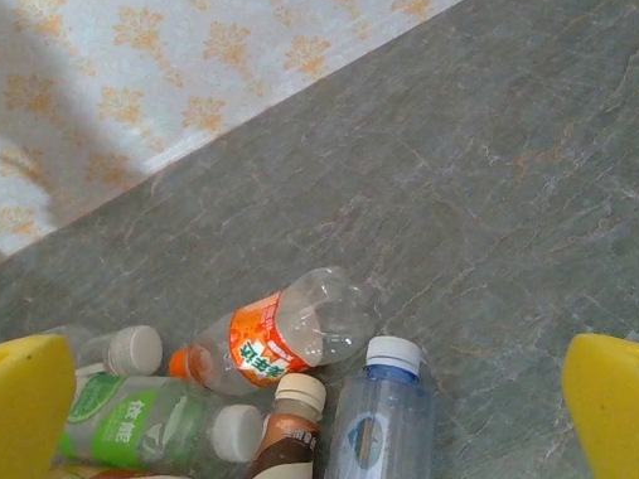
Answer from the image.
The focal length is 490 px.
The orange-labelled bottle at pixel x=286, y=334 lies roughly two hundred thirty-two millimetres from the fingertips.
The horizontal offset in the image from the tool tip to the green-labelled bottle at pixel x=141, y=429 is one hundred twelve millimetres left.
The along-axis distance from the fingertips to the blue-capped bottle at pixel x=381, y=415 works out to one hundred seventeen millimetres.
The approach depth from the fingertips to the green-labelled bottle at pixel x=141, y=429 is about one hundred forty millimetres.
